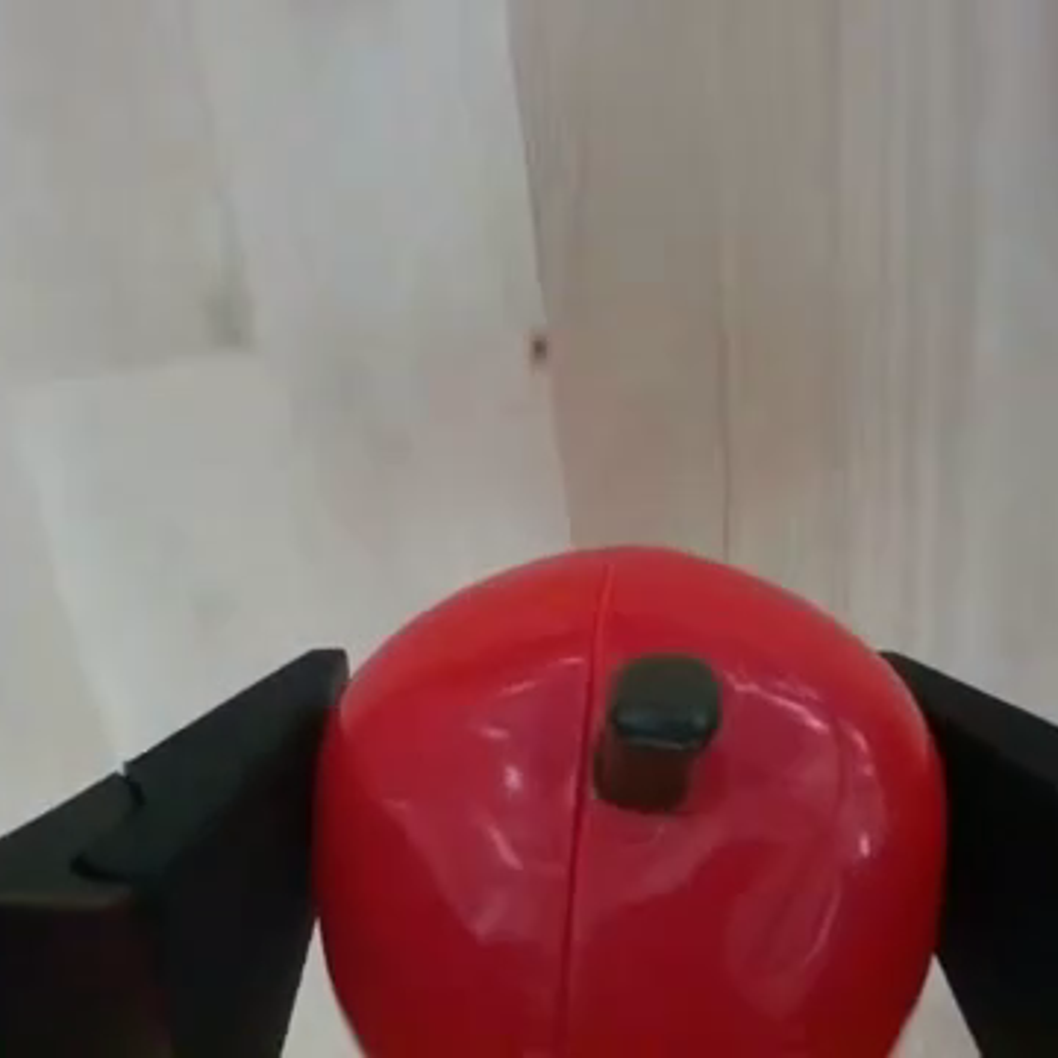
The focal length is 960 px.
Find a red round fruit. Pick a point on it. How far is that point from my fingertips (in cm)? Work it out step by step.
Where the fingertips would meet: at (619, 704), depth ~ 11.0 cm
Red round fruit: at (630, 827), depth ~ 7.1 cm
Ahead = object depth - fingertip depth = 7.1 - 11.0 = -3.9 cm
Right of the fingertips ~ -0.3 cm
Down from the fingertips ~ 0.3 cm
Straight-line distance = sqrt(ahead**2 + right**2 + down**2) = sqrt((-3.9)**2 + (-0.3)**2 + 0.3**2) = 3.9 cm
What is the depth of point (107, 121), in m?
0.143
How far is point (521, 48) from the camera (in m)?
0.137
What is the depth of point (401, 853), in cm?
7.5
